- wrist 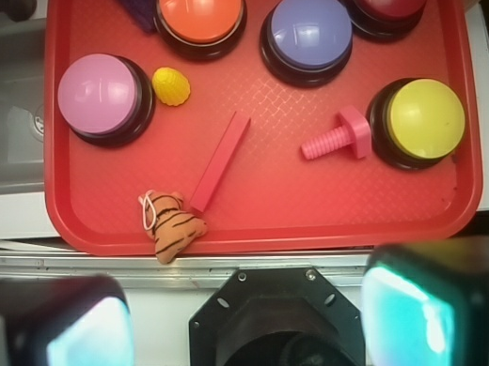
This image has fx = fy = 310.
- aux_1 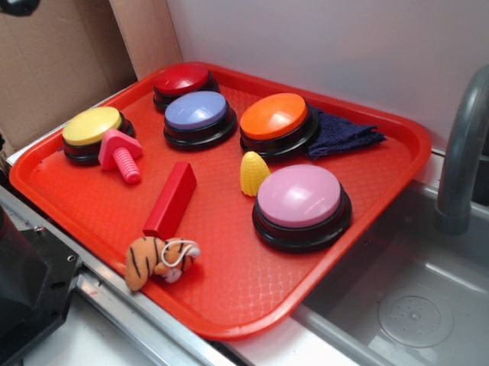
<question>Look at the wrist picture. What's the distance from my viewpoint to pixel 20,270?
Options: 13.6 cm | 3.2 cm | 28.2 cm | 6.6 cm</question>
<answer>28.2 cm</answer>
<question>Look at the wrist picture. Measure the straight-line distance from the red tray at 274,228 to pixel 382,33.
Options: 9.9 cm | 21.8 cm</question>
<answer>21.8 cm</answer>
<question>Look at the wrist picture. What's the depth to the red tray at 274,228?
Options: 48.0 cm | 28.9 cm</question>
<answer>28.9 cm</answer>
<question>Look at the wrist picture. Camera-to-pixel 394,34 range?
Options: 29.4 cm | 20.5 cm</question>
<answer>29.4 cm</answer>
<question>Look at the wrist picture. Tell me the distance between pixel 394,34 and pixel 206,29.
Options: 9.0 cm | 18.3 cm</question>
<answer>18.3 cm</answer>
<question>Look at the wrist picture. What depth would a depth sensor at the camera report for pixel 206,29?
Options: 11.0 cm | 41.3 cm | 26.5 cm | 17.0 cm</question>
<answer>26.5 cm</answer>
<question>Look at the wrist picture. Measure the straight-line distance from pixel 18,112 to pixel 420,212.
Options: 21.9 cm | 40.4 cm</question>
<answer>40.4 cm</answer>
